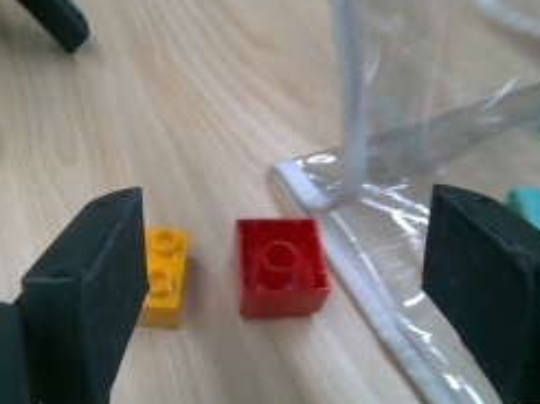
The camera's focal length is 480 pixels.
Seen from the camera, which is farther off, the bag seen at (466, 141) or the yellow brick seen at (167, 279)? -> bag
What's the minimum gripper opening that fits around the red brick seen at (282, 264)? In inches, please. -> 1.2
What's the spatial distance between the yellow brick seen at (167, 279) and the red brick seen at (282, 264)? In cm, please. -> 4.3
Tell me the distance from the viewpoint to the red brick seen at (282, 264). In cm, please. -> 18.0
